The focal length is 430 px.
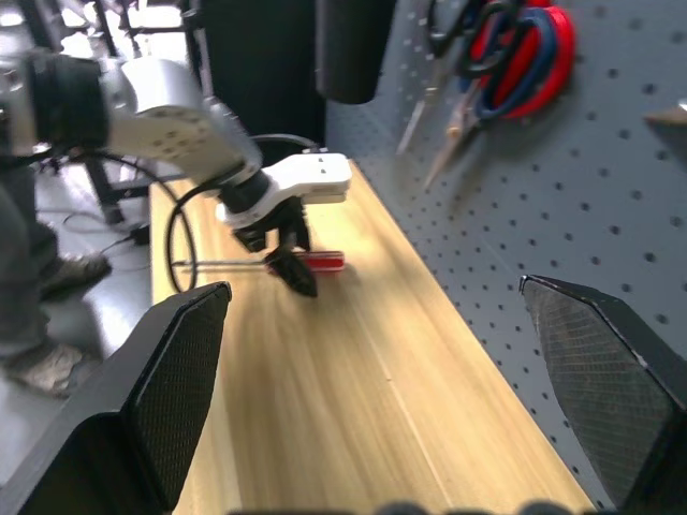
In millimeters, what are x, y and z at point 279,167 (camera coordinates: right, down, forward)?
(-54, -82, 389)

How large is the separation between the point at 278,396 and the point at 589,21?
33.2 cm

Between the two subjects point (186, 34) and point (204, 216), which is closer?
point (204, 216)

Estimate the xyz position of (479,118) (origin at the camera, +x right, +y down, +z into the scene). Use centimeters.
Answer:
(10.4, -10.1, 30.8)

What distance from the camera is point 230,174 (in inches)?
13.55

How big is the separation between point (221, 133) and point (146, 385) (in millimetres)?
278

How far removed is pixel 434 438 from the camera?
1.077 feet

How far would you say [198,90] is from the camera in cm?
29.6

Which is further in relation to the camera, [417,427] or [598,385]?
[417,427]

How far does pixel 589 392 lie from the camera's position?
0.250 feet

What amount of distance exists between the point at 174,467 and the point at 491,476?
30.4 centimetres

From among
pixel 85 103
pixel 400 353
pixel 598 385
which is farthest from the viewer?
pixel 400 353

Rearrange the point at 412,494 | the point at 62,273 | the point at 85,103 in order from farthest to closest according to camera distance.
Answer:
the point at 62,273 → the point at 412,494 → the point at 85,103

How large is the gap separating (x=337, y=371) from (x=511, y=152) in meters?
0.23

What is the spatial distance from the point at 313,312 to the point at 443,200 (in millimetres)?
170

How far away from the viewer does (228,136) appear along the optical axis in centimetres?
31.8

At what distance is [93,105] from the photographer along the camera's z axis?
0.26 meters

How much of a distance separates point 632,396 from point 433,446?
0.944 feet

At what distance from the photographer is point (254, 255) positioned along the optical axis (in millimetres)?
477

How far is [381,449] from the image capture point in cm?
32.0

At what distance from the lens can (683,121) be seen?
0.19m

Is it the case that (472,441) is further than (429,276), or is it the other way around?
(429,276)

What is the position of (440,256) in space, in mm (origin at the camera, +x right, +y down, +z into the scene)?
(108, 0, 445)
